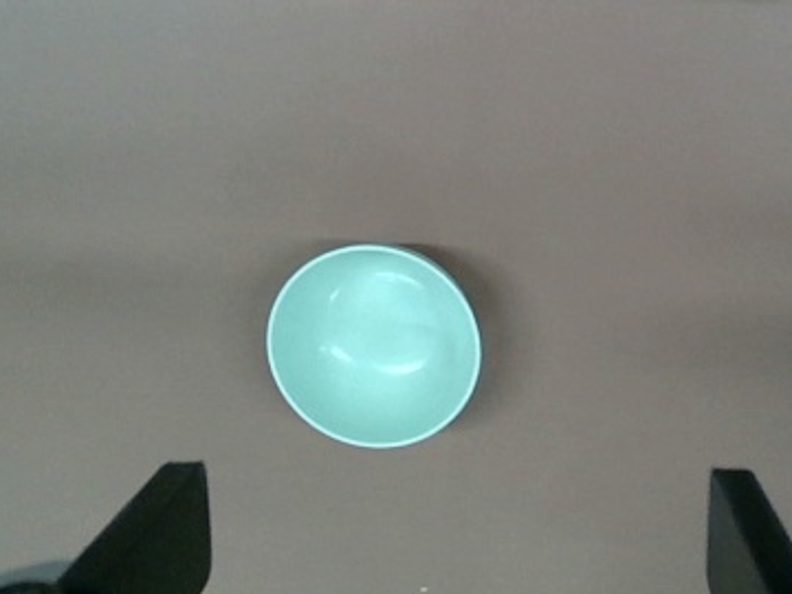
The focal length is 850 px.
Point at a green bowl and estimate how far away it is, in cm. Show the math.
Location: (372, 328)
Endpoints: (267, 346), (478, 346)
Span in pixels = 478 - 267 = 211 px
Physical span: about 13.7 cm
Distance from the camera = focal length * physical span / span in pixels = 850 * 13.7 / 211 = 55.2 cm
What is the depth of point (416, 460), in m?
0.606
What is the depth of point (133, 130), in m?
0.566
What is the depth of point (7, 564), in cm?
63.7
